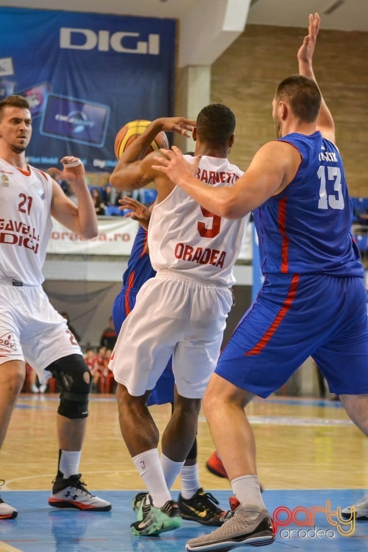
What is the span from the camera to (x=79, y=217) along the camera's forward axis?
5.50m

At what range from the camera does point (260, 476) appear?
651 cm

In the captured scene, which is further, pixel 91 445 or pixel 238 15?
pixel 238 15

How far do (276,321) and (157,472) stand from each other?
1096 mm

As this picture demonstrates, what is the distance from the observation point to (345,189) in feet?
13.1

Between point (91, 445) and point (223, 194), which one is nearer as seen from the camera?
point (223, 194)

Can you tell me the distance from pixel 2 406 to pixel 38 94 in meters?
16.1

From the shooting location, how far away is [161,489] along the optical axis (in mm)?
4195

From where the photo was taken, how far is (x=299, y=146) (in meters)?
3.78

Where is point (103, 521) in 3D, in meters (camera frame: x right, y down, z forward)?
(-0.45, 1.38, 4.56)

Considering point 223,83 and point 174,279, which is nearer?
point 174,279

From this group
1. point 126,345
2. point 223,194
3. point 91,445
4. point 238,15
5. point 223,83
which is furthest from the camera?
point 223,83

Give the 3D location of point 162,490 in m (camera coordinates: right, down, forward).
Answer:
(-0.11, 1.11, 4.20)

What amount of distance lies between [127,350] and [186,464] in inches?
39.6

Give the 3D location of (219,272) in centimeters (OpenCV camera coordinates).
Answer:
(19, -2, 435)

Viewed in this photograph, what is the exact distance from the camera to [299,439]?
9.65 m

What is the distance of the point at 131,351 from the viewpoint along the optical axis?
425 centimetres

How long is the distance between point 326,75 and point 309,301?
1906 centimetres

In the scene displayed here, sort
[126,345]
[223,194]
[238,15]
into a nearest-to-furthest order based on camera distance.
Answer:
[223,194], [126,345], [238,15]

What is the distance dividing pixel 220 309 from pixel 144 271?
1.09 m

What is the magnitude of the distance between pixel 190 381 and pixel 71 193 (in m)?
14.4

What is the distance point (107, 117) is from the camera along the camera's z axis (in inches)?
783

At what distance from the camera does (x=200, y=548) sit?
134 inches
